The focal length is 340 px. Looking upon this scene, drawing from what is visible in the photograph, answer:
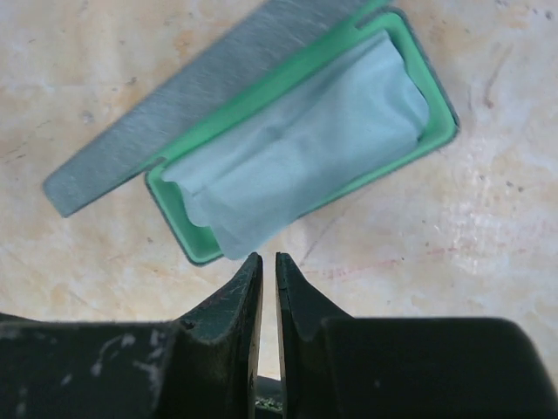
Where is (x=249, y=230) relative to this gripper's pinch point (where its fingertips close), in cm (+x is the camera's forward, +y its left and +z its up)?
(4.9, 1.3, 0.9)

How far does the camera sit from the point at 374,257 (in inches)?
7.51

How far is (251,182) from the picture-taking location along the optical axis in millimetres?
198

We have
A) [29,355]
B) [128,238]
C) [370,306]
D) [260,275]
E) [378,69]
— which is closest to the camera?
[29,355]

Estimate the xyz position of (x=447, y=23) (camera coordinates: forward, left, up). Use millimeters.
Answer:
(157, -78, 88)

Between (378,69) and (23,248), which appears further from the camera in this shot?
(23,248)

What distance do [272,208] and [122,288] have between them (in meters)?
0.134

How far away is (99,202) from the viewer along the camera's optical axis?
23.5 cm

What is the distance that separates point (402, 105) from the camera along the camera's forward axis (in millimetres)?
170

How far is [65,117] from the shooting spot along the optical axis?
22.7 centimetres

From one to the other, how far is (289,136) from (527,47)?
11.5 centimetres

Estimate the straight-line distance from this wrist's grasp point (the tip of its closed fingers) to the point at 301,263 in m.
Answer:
0.058

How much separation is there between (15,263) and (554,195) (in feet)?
1.196

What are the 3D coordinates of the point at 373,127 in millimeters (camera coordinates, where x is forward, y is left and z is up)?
(175, -49, 43)

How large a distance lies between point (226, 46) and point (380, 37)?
8.7 cm

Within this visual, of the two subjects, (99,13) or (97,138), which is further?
(99,13)

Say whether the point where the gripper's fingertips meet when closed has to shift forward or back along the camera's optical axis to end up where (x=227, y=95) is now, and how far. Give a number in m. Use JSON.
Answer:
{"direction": "back", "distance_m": 0.040}

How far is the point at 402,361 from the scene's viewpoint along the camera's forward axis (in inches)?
1.25

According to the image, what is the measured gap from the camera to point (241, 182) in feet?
0.655

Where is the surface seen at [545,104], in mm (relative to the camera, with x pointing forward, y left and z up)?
(153, -121, 49)

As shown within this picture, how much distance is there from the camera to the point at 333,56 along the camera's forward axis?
16.2 cm

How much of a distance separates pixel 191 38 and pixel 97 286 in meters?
0.187

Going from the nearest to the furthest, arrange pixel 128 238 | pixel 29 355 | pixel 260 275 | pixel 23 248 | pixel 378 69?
pixel 29 355 < pixel 260 275 < pixel 378 69 < pixel 128 238 < pixel 23 248

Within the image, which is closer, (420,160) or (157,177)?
(420,160)

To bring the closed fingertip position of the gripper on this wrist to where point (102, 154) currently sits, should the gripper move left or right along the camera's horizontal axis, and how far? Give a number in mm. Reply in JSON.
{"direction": "left", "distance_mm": 61}

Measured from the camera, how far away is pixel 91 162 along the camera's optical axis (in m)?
0.128

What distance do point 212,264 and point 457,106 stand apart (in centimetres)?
16.4
